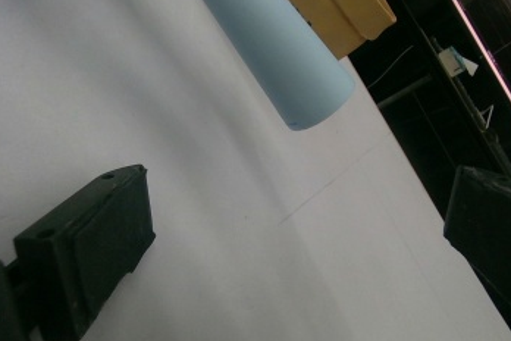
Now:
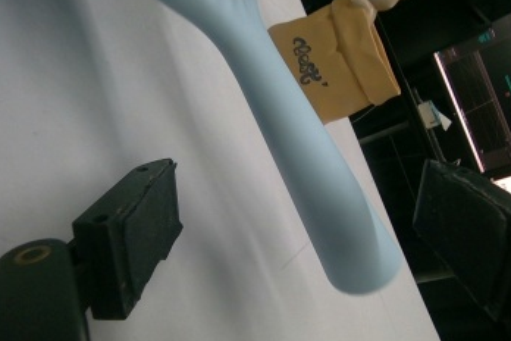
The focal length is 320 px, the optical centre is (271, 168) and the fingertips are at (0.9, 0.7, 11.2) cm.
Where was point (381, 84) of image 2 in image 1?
[369, 11]
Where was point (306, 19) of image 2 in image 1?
out of view
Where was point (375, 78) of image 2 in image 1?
[361, 5]
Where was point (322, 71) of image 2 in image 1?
[302, 9]
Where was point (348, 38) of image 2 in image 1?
out of view
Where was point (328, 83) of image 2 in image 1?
[311, 22]
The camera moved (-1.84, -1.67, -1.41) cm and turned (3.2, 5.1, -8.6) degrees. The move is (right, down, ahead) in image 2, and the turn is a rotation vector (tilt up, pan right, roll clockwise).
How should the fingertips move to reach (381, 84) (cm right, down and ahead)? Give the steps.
Match in image 1: (369, 11)
Lens distortion: small
Corrected for the turn = (369, 11) rotated by (-3.2, -5.1, 8.6) degrees = (357, 50)
Disparity in y = 50 - 84 = -34 px
Pixels from centre = 50 - 168 = -118 px
Depth = (focal length * move down - pixels from centre * move ahead) / disparity = (320 * (-1.67) - (-118) * (-1.41)) / (-34) = (-534.4 - 166.38) / (-34) = -700.78 / (-34) = 20.6 cm
Right of the camera = (x - centre x) * depth / focal length = (381 - 271) * 20.6 / 320 = 7.1 cm
Down from the camera = (y - centre y) * depth / focal length = (84 - 168) * 20.6 / 320 = -5.4 cm
From the fingertips = (right, down, depth) - fingertips = (7.1, -5.4, 20.6) - (0.9, 0.7, 11.2) = (6.2, -6.1, 9.4) cm
Is that point where the fingertips would close? no
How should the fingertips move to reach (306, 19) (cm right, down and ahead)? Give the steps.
Match in image 1: out of view, so can't triangulate
Depth by eye ≈ 21.2 cm
Right of the camera = (x - centre x) * depth / focal length = (306 - 271) * 21.2 / 320 = 2.3 cm
Down from the camera = (y - centre y) * depth / focal length = (19 - 168) * 21.2 / 320 = -9.9 cm
From the fingertips = (right, down, depth) - fingertips = (2.3, -9.9, 21.2) - (0.9, 0.7, 11.2) = (1.4, -10.6, 10.0) cm
Is that point where the fingertips would close? no
